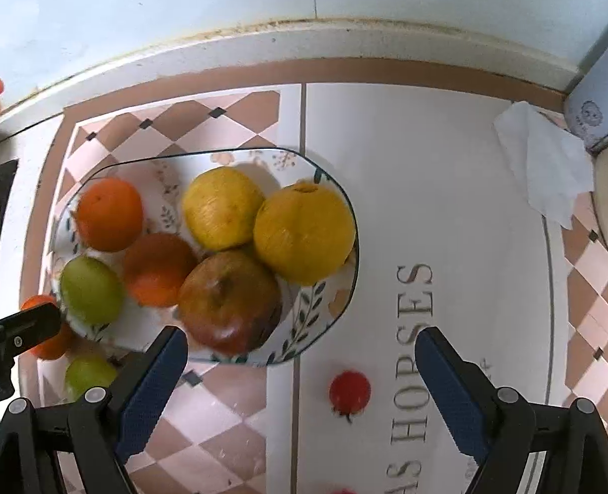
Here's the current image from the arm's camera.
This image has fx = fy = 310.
Judging from the image, how far is the spot at (560, 286) from the spot at (471, 354)? (Unit: centimeters) Digits only. Answer: 11.1
Judging from the image, how far is the spot at (261, 367) from the spot at (195, 343)? (Unit: centimeters) Digits only. Answer: 5.2
Judging from the image, how far is the spot at (283, 41) from the spot at (379, 185)? (Unit: centimeters) Digits only. Answer: 16.8
